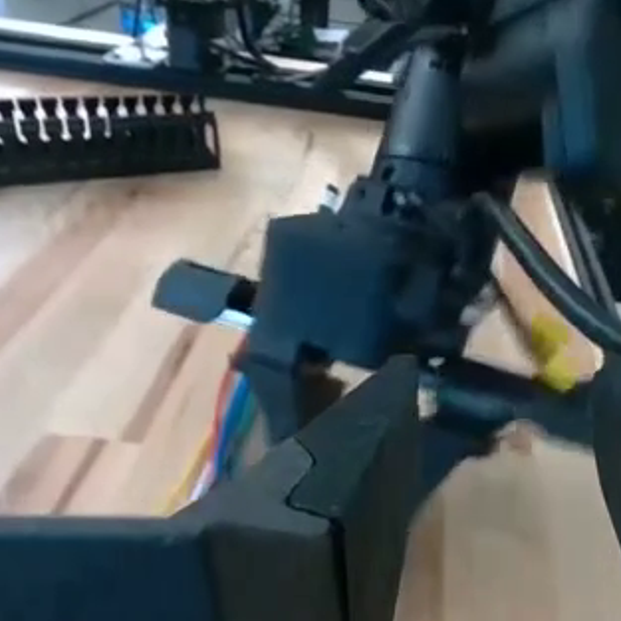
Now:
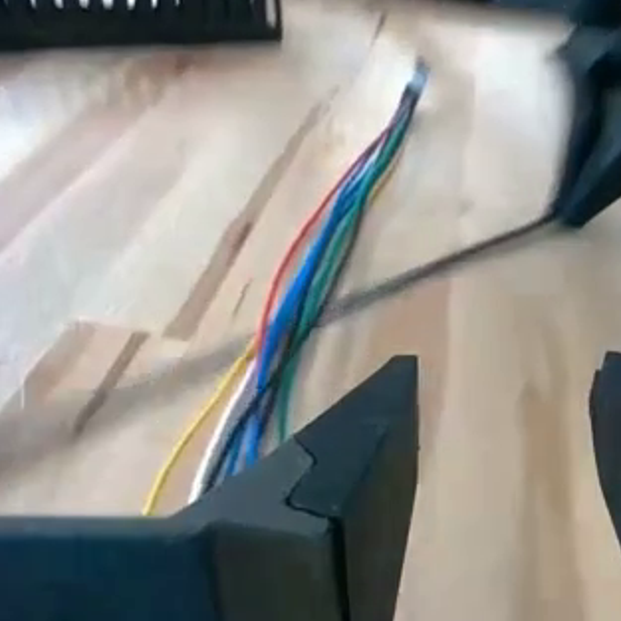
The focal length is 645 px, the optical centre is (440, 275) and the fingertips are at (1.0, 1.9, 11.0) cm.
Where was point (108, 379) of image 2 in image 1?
[74, 480]
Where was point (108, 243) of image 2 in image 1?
[70, 364]
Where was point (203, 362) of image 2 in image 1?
[155, 461]
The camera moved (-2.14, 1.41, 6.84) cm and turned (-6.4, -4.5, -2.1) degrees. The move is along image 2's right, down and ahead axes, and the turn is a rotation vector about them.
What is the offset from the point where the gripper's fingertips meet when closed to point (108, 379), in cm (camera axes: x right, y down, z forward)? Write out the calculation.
In image 1: (74, 480)
Lens distortion: small
With the camera's turn undone = (74, 480) rotated by (6.4, 4.5, 2.1) degrees = (141, 385)
Parallax in x = 141 - 108 = 33 px
Pixels from centre = 141 - 440 = -299 px
Depth = (focal length * move right - pixels from centre * move ahead) / parallax = (645 * (-2.14) - (-299) * 6.84) / 33 = (-1380.3 - (-2045.16)) / 33 = 664.86 / 33 = 20.1 cm
Right of the camera ~ -10.5 cm
Down from the camera ~ 3.3 cm
Offset = (right, down, depth) - fingertips = (-10.5, 3.3, 20.1) - (1.0, 1.9, 11.0) = (-11.5, 1.4, 9.1) cm
Is that point where the fingertips would close? no
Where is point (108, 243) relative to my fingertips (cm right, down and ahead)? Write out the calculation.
In image 1: (70, 364)
Lens distortion: small
With the camera's turn undone = (70, 364) rotated by (6.4, 4.5, 2.1) degrees = (136, 277)
Parallax in y = 277 - 243 = 34 px
Pixels from centre = 277 - 275 = 2 px
Depth = (focal length * move down - pixels from centre * move ahead) / parallax = (645 * 1.41 - 2 * 6.84) / 34 = (909.45 - 13.68) / 34 = 895.77 / 34 = 26.3 cm
Right of the camera ~ -13.7 cm
Down from the camera ~ -1.3 cm
Offset = (right, down, depth) - fingertips = (-13.7, -1.3, 26.3) - (1.0, 1.9, 11.0) = (-14.7, -3.2, 15.3) cm
Is that point where the fingertips would close? no
